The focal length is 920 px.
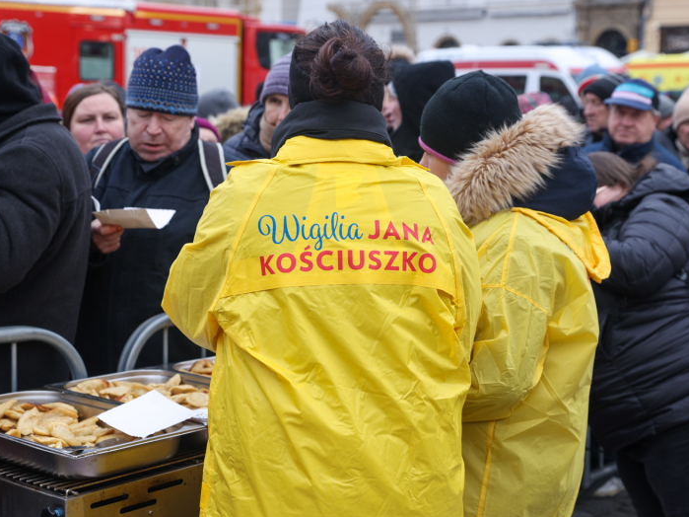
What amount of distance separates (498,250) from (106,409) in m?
1.23

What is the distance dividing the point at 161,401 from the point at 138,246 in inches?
47.2

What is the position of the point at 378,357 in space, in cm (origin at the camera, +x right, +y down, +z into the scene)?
(8, 22, 208)

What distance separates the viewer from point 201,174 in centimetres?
392

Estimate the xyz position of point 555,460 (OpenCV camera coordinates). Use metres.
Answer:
(0.62, 0.59, 2.69)

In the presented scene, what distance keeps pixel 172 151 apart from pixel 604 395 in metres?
2.03

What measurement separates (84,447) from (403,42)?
3592cm

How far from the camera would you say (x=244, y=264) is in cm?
207

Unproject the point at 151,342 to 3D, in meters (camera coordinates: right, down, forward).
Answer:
(-0.78, 0.34, 3.73)

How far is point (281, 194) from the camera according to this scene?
210cm

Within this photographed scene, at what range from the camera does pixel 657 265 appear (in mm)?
3322

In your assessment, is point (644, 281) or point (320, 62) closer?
point (320, 62)

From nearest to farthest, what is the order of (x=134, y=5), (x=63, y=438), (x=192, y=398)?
(x=63, y=438)
(x=192, y=398)
(x=134, y=5)

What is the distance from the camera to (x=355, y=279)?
2.06 meters

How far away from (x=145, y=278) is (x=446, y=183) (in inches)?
57.4

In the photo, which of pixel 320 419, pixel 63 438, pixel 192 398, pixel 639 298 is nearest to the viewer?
pixel 320 419

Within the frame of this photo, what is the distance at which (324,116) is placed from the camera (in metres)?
2.16

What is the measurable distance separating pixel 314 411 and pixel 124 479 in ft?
2.26

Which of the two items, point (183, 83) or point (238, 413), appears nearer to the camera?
point (238, 413)

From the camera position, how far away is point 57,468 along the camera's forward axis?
2341 mm

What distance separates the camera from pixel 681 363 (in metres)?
3.34

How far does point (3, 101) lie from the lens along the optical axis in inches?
118

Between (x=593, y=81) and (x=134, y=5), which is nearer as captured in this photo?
(x=593, y=81)
